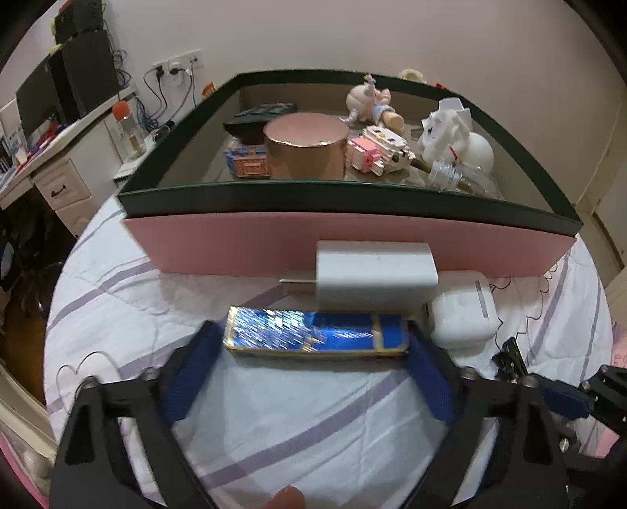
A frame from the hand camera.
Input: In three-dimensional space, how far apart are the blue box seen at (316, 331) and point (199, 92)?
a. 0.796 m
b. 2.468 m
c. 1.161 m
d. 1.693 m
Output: c.
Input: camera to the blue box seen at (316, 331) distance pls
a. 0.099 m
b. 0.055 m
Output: a.
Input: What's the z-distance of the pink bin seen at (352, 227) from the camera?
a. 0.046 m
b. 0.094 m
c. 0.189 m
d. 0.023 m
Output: b.
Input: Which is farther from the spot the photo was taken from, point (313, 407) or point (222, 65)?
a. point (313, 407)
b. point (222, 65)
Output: b.
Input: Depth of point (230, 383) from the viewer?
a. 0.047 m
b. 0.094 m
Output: b.
